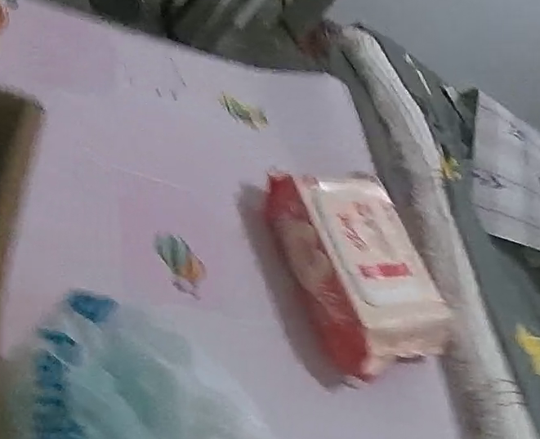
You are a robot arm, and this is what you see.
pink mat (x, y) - (149, 168)
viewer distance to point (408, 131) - 687 millimetres.
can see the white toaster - Nope.
